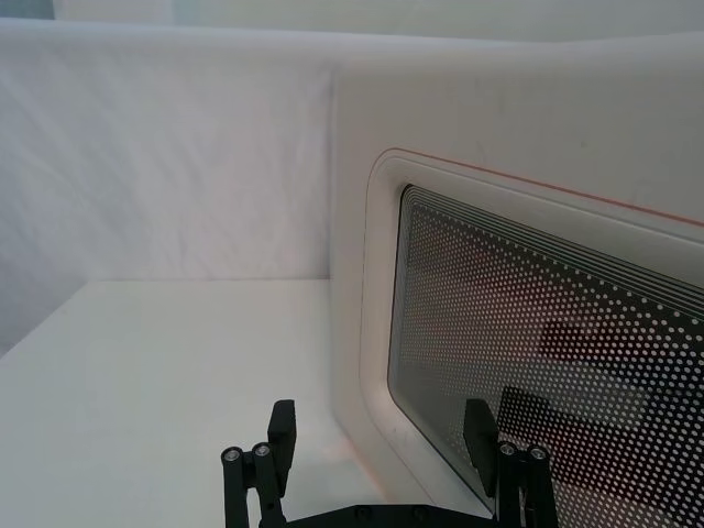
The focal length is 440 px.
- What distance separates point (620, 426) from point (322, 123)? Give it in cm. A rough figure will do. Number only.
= 44
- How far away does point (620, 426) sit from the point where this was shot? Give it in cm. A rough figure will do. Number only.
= 13
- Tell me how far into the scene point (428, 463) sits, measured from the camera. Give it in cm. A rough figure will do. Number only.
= 23
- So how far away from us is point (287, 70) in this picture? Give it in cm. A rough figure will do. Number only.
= 47
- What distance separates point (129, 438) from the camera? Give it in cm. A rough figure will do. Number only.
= 33
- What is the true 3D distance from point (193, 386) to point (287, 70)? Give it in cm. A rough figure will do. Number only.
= 34
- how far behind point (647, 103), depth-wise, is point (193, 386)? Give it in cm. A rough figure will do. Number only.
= 28
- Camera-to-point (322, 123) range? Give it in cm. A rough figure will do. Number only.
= 51
